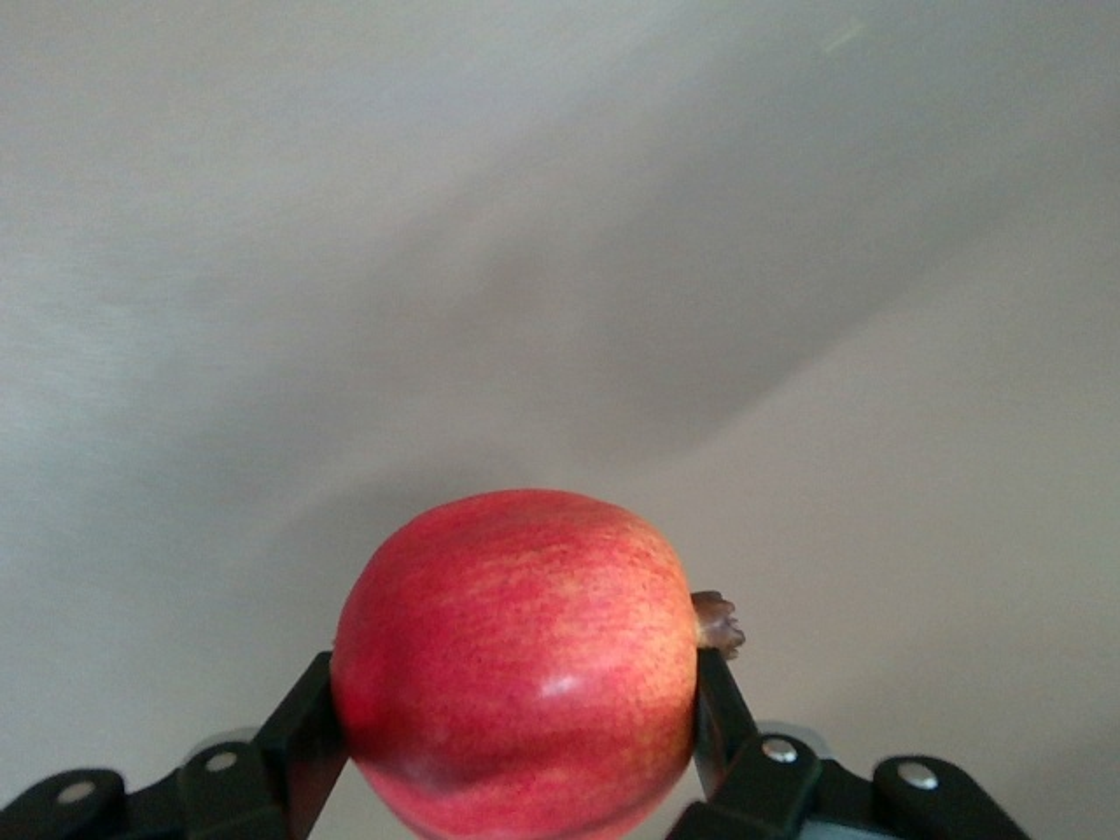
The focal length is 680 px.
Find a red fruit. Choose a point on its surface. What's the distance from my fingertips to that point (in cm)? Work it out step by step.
Where the fingertips would meet: at (519, 669), depth ≈ 16.4 cm
Red fruit: at (515, 660), depth ≈ 11.4 cm
Ahead = object depth - fingertip depth = 11.4 - 16.4 = -5.0 cm
Right of the fingertips ≈ 0.3 cm
Down from the fingertips ≈ -1.9 cm
Distance = sqrt(ahead^2 + right^2 + down^2) = sqrt((-5.0)^2 + 0.3^2 + (-1.9)^2) = 5.4 cm
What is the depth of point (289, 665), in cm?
26.9
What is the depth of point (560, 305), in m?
0.231
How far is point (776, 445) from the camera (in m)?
0.269
